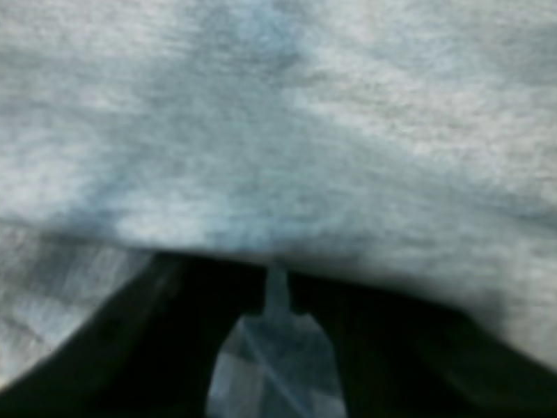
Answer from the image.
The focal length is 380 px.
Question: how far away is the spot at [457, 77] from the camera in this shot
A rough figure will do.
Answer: The spot at [457, 77] sits about 11 cm away.

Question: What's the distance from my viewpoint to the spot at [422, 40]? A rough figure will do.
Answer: 11 cm.

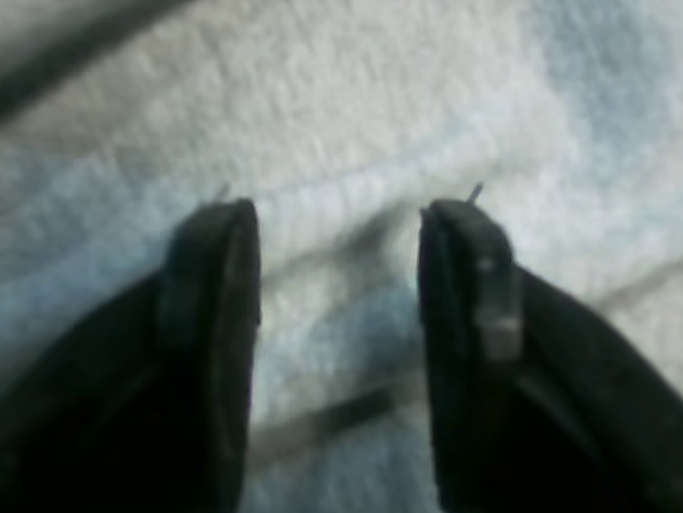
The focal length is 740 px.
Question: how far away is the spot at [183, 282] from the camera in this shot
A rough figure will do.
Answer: The spot at [183, 282] sits about 9 cm away.

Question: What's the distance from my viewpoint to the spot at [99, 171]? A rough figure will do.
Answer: 13 cm.

